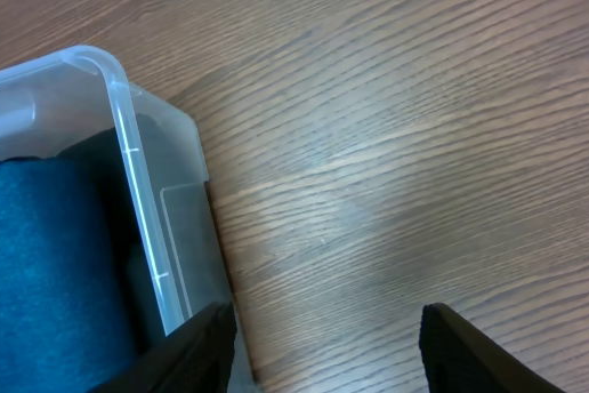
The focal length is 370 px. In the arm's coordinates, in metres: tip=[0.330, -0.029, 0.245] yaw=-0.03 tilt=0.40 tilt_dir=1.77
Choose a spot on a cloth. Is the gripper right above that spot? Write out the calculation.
Cloth: at (22, 269)
Spot straight below the gripper: (353, 213)
Offset right in the image ≈ -0.205 m
Offset up in the image ≈ -0.024 m
Image right, in the arm's axes = (cos(yaw), sin(yaw)) = (cos(-0.03), sin(-0.03)) = (1.000, -0.030)
Image up, in the arm's axes = (-sin(yaw), cos(yaw)) = (0.030, 1.000)
Move = offset right · image right + offset up · image up = -0.205 · (1.000, -0.030) + (-0.024) · (0.030, 1.000) = (-0.206, -0.018) m
New position = tip + move = (0.330, -0.029) + (-0.206, -0.018) = (0.124, -0.047) m
Distance to move = √((-0.206)² + (-0.018)²) = 0.207 m
Lined up (within 0.02 m)? 0.207 ≥ 0.02, so no
